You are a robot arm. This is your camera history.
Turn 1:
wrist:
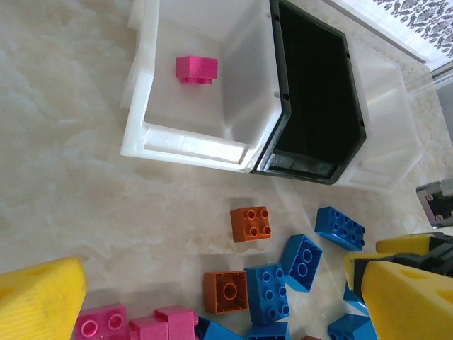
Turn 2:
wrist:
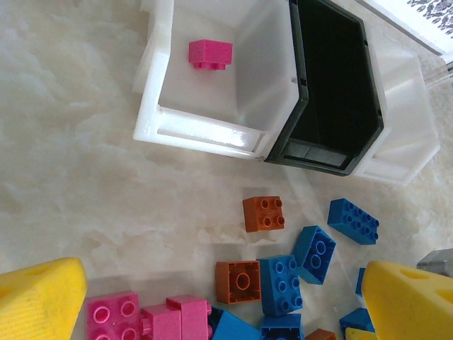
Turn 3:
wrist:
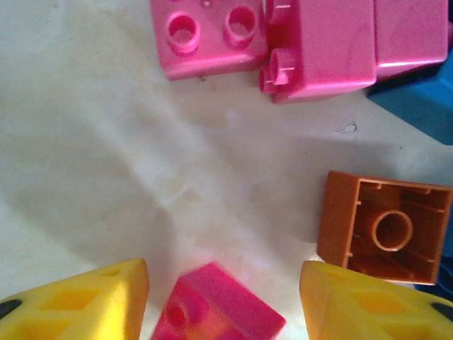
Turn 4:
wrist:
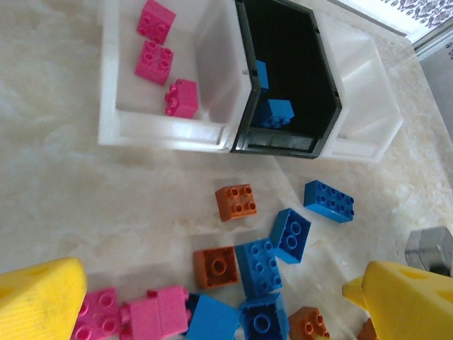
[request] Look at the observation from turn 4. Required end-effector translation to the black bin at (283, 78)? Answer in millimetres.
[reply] right: 79 millimeters, up: 21 millimeters, forward: 321 millimeters
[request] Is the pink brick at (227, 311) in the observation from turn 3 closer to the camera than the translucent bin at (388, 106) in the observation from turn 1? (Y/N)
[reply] Y
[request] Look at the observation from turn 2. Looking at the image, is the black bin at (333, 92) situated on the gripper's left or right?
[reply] right
